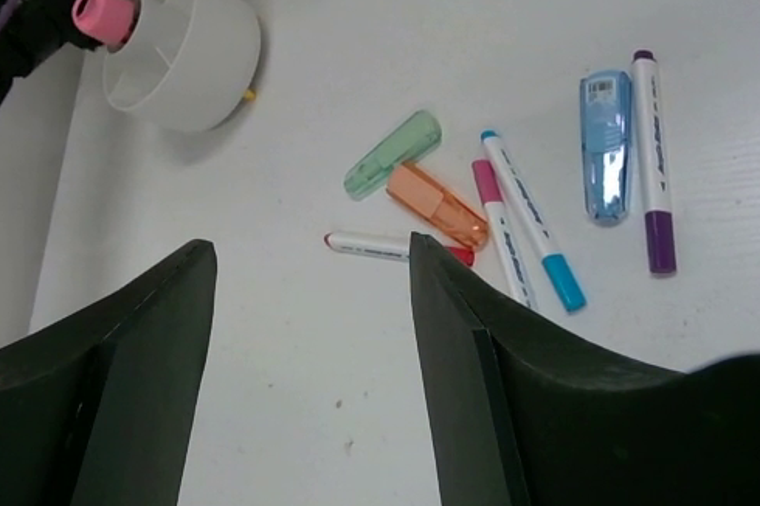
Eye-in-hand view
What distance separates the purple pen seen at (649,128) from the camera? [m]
0.324 m.
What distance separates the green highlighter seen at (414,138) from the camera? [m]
0.430 m.
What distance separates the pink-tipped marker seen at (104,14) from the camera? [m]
0.514 m.
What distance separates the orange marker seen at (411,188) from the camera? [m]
0.415 m.
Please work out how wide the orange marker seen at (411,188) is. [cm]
2.4 cm.
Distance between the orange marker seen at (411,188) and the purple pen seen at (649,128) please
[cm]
15.1 cm.
